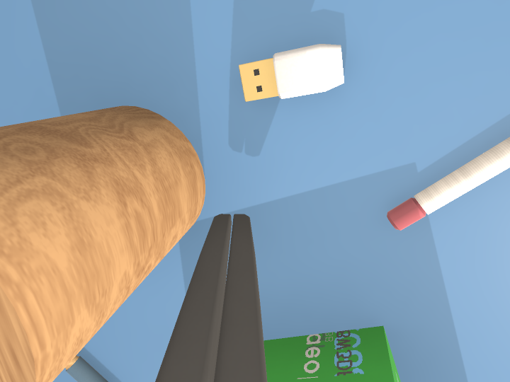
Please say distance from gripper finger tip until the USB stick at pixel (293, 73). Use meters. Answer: 0.053 meters.
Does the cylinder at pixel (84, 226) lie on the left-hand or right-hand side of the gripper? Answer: Left.
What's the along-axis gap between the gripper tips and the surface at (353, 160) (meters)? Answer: 0.015 meters.
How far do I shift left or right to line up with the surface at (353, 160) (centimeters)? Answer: Right by 4.3 centimeters.
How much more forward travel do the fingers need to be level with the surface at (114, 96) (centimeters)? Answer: 3.9 centimeters.
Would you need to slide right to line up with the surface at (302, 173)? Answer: Yes.
